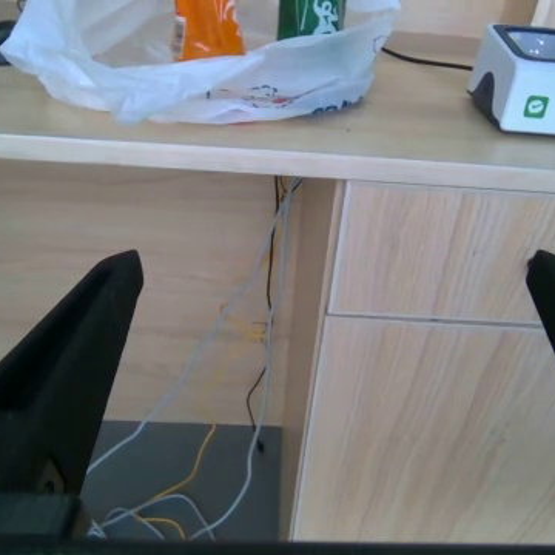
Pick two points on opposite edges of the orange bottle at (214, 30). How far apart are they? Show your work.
True size ~ 5.8 cm
Endpoints: (174, 30), (239, 30)
Size in pixels = 239 - 174 = 65 px
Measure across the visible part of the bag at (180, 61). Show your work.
True size ~ 28.8 cm
Endpoints: (11, 61), (373, 61)
Size in pixels = 373 - 11 = 362 px
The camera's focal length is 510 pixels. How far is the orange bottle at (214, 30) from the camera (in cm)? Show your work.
Distance from the camera = focal length * true size / size in pixels = 510 * 5.8 / 65 = 45.5 cm
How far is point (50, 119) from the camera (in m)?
0.37
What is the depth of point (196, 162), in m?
0.35
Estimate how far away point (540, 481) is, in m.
0.62
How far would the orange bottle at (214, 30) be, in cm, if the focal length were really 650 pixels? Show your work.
Distance from the camera = focal length * true size / size in pixels = 650 * 5.8 / 65 = 58.0 cm
